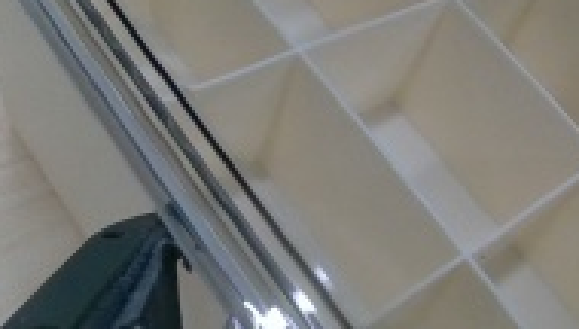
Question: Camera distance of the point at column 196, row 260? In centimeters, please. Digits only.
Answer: 9.2

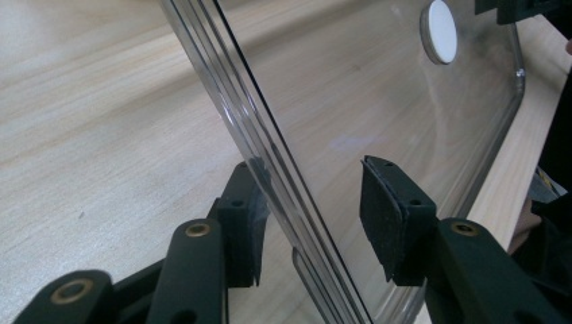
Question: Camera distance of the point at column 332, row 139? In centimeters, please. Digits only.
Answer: 16.5

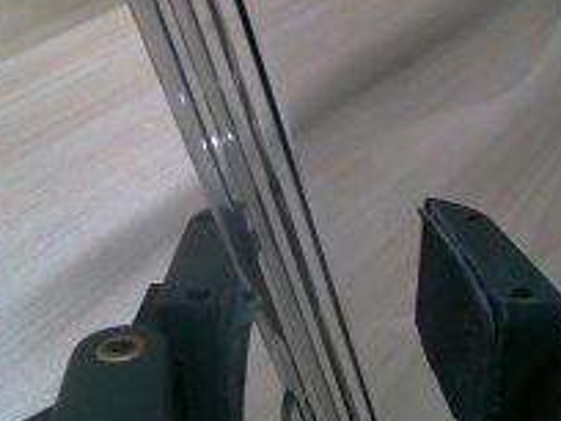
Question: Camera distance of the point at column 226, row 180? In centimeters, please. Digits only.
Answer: 9.1

